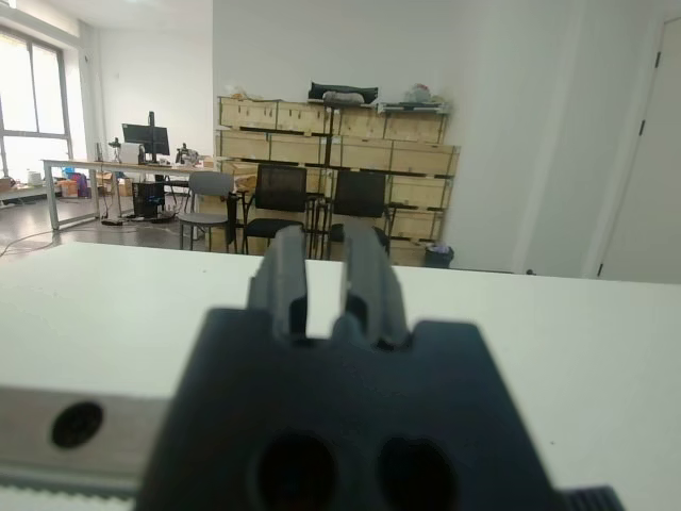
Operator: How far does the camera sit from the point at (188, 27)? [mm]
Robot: about 4031 mm
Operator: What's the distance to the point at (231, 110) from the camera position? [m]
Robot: about 2.74 m
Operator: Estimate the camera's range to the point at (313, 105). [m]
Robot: about 2.67 m
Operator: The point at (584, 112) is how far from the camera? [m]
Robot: about 2.01 m
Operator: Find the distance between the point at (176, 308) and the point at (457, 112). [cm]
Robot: about 269 cm
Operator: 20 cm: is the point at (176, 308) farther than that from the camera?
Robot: yes
